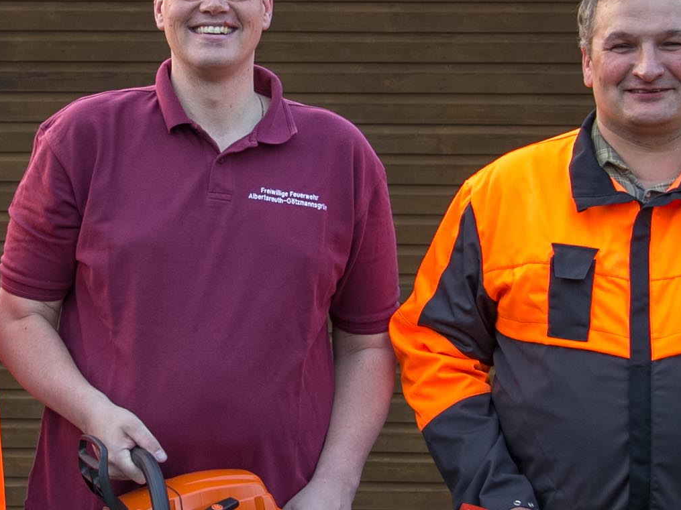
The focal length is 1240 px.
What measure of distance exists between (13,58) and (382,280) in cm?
312

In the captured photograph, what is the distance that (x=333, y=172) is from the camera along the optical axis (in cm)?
261

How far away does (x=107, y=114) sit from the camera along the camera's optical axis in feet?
8.39

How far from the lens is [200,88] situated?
2577mm

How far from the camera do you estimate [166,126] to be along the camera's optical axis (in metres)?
2.55

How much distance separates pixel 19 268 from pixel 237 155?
0.51m

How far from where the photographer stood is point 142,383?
244cm

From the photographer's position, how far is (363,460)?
8.58 feet

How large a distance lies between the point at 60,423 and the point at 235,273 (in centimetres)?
51

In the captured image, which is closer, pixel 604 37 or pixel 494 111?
pixel 604 37

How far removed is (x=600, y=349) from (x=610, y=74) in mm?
563

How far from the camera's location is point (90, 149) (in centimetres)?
253

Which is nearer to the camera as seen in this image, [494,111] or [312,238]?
[312,238]

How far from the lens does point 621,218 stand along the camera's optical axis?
8.31ft

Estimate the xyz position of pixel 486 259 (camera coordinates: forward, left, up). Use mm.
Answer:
(2592, -299, -9)

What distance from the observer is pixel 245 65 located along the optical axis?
2603 mm

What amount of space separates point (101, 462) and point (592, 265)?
3.38 ft

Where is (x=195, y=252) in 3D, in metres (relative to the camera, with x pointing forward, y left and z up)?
(2.46, 0.29, 0.01)

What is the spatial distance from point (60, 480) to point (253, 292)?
1.90 feet

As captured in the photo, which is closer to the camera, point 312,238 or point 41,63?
point 312,238

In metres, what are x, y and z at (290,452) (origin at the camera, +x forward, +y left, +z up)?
(2.54, 0.10, -0.41)
